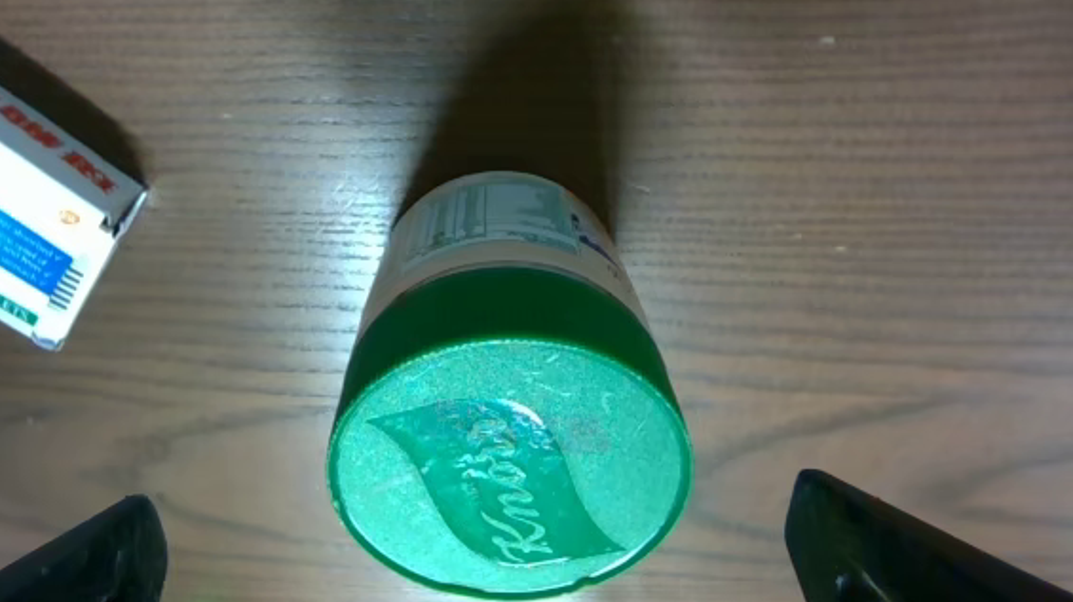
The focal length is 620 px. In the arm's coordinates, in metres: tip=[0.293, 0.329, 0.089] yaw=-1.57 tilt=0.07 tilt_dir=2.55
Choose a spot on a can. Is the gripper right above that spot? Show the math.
Can: pixel (511, 445)
Going straight down, the gripper lands at: (464, 473)
Offset right in the picture ≈ 0.008 m
Offset up in the picture ≈ 0.006 m
Picture right, in the arm's axes = (cos(yaw), sin(yaw)) = (cos(-1.57), sin(-1.57)) = (0.001, -1.000)
Picture up, in the arm's axes = (-sin(yaw), cos(yaw)) = (1.000, 0.001)
Move = offset right × picture right + offset up × picture up = 0.008 × (0.001, -1.000) + 0.006 × (1.000, 0.001) = (0.006, -0.008) m
New position = tip + move = (0.293, 0.329) + (0.006, -0.008) = (0.299, 0.321) m
Distance to move = √(0.006² + (-0.008)²) = 0.010 m
Lined up (within 0.02 m)? 0.010 < 0.02, so yes
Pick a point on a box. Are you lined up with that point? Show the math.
Box: pixel (0, 207)
Going straight down, the gripper lands at: (464, 473)
Offset right in the picture ≈ -0.117 m
Offset up in the picture ≈ 0.028 m
Picture right, in the arm's axes = (cos(yaw), sin(yaw)) = (cos(-1.57), sin(-1.57)) = (0.001, -1.000)
Picture up, in the arm's axes = (-sin(yaw), cos(yaw)) = (1.000, 0.001)
Move = offset right × picture right + offset up × picture up = -0.117 × (0.001, -1.000) + 0.028 × (1.000, 0.001) = (0.028, 0.117) m
New position = tip + move = (0.293, 0.329) + (0.028, 0.117) = (0.321, 0.446) m
Distance to move = √(0.028² + 0.117²) = 0.120 m
Lined up (within 0.02 m)? 0.120 ≥ 0.02, so no
